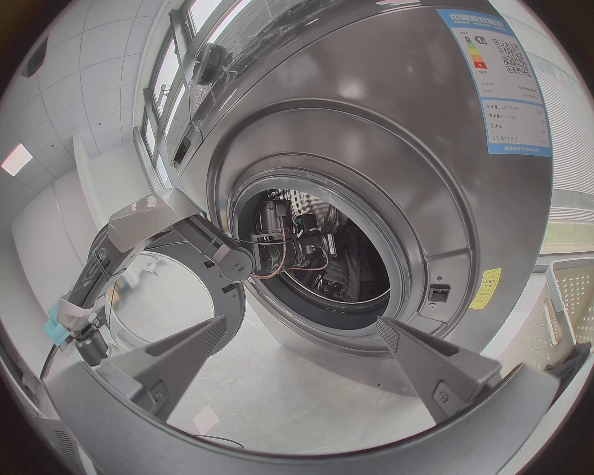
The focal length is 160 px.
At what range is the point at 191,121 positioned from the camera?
19.1cm

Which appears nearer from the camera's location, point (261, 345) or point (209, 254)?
point (209, 254)

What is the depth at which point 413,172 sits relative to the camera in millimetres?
100

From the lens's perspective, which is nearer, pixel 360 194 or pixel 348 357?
pixel 360 194

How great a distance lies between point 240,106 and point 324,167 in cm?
12.0

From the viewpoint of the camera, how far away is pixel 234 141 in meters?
0.184

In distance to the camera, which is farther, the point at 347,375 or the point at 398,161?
the point at 347,375

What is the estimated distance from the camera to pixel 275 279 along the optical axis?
39.7 cm

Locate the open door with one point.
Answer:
(161, 297)

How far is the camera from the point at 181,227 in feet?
0.680

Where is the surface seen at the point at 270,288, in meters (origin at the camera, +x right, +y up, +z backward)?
(-0.063, -0.123, -0.370)

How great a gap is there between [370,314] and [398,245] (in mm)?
182

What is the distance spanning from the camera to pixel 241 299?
0.391 meters

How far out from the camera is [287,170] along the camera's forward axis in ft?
0.549

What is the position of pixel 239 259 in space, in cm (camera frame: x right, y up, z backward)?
(-9.0, -3.4, -24.1)

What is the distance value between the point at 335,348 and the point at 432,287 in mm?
287

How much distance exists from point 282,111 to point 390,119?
97 millimetres

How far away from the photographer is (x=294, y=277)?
41.9 cm
